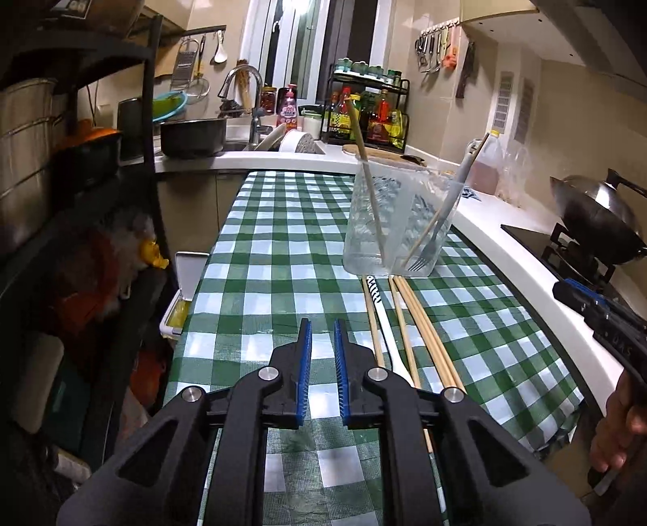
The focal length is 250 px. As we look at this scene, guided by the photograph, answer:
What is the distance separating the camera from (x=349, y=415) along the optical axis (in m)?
0.064

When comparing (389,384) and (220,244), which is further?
(220,244)

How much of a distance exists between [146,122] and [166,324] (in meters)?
0.660

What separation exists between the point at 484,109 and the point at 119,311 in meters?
1.523

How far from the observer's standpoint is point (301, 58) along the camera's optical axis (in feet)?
3.270

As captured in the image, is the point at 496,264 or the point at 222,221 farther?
the point at 222,221

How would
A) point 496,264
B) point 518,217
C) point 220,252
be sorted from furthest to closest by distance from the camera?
point 518,217 > point 496,264 > point 220,252

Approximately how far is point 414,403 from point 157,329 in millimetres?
862

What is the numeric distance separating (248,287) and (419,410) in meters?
0.253

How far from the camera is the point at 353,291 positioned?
307mm

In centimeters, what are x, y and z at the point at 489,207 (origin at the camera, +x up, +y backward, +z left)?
(16.2, -59.5, -48.2)

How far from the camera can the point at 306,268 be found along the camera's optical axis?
0.335 metres

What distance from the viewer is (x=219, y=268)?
1.019 ft

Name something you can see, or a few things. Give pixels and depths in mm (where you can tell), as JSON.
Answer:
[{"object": "clear plastic container", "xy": [400, 226]}, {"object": "green checked tablecloth", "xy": [275, 259], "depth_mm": 345}, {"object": "white spoon", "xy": [384, 324], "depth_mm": 260}, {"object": "wooden chopstick", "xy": [370, 190], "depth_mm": 275}, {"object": "grey fork", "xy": [425, 251], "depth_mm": 330}, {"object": "hob", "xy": [531, 241], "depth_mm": 417}]

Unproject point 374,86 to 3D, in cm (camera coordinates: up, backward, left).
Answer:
(86.6, -98.0, -24.6)

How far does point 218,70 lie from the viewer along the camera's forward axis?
34.64 inches

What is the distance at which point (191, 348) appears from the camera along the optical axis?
8.06 inches

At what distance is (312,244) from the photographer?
389 mm
